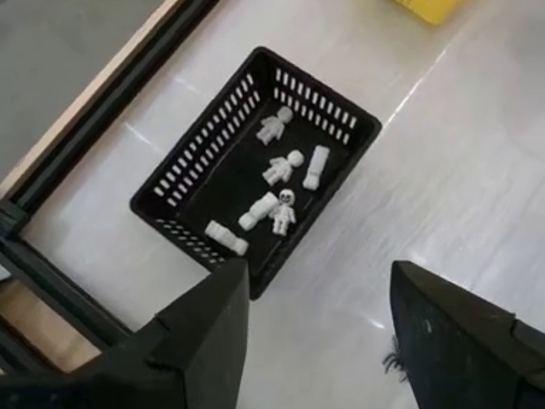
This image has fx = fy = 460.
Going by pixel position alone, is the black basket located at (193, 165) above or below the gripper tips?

above

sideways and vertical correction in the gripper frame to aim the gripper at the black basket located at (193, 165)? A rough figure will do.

8cm left, 4cm down

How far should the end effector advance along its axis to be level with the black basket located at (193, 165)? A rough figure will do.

25cm

